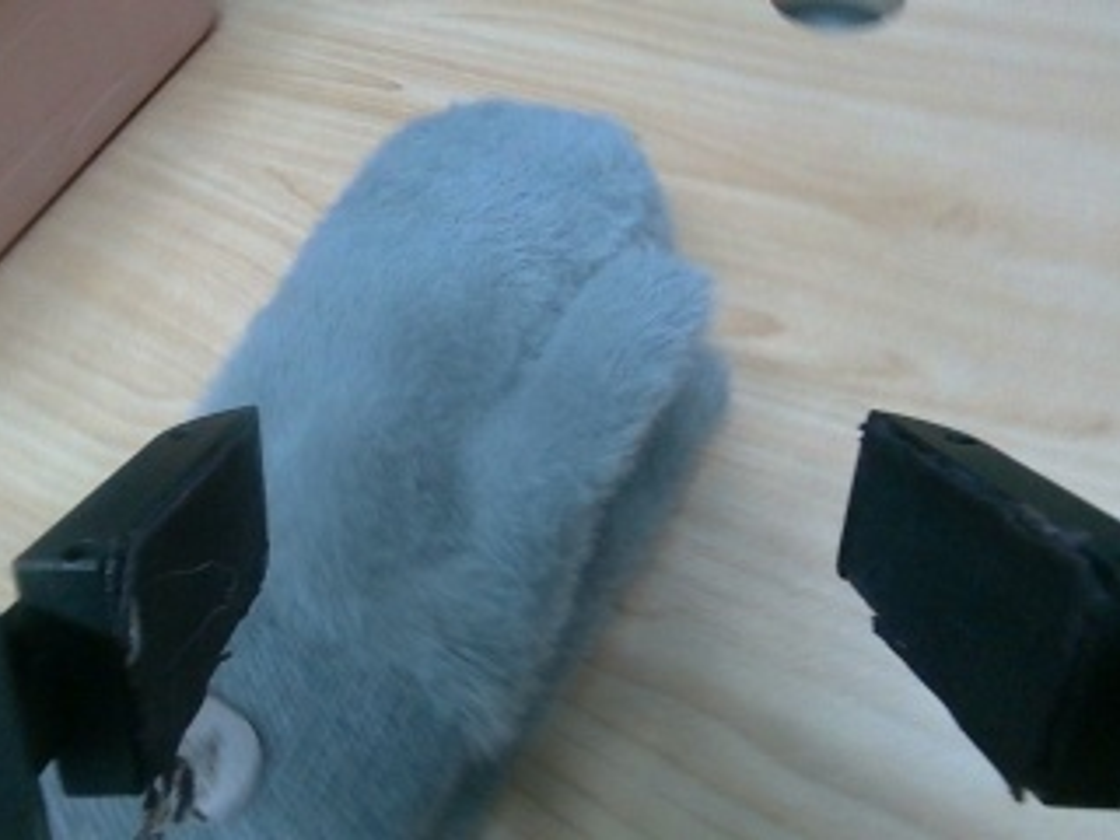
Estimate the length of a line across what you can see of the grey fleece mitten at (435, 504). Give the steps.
Actual span ~ 11.7 cm
Edges: (220, 372), (605, 608)
Apparent span = sqrt((605 - 220)**2 + (608 - 372)**2) = 452 px
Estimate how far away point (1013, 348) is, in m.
0.209
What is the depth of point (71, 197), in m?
0.290
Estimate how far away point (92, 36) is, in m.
0.278
